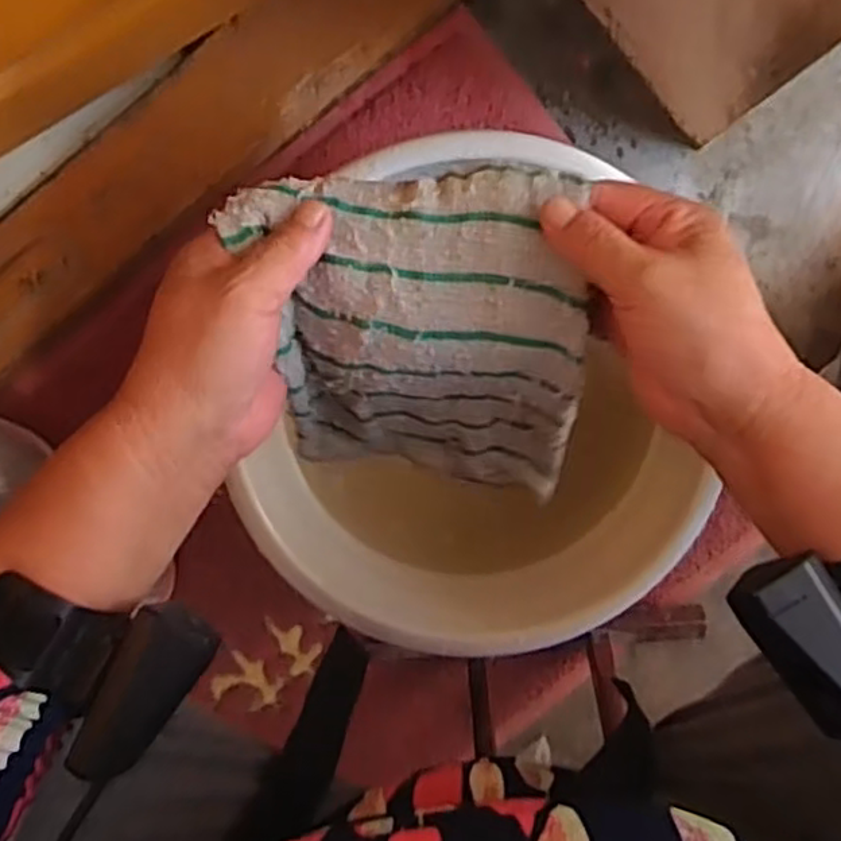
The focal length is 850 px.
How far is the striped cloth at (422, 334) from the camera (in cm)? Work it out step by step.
Endpoints: (223, 204), (584, 201)
Actual size ≈ 18.0 cm
Apparent size = sqrt((584 - 223)^2 + (204 - 201)^2) = 361 px
Depth = focal length * actual size / apparent size = 850 * 18.0 / 361 = 42.4 cm
